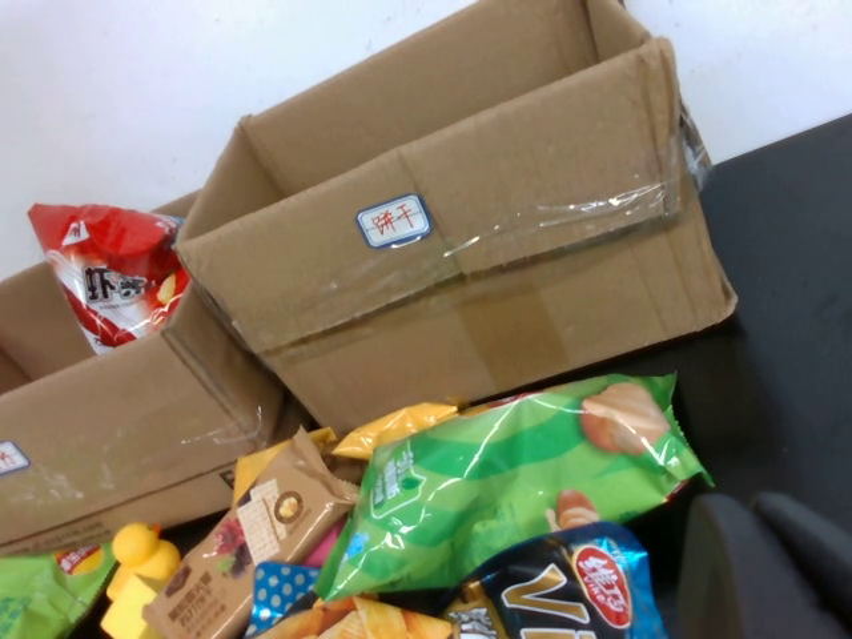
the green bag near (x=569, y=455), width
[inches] 2.6 inches
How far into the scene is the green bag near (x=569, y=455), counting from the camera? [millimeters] 372 millimeters
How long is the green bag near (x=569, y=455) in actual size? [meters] 0.173 meters
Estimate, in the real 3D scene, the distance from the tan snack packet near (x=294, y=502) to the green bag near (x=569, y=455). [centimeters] 16.4 centimeters
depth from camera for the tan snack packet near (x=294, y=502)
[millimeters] 452 millimeters
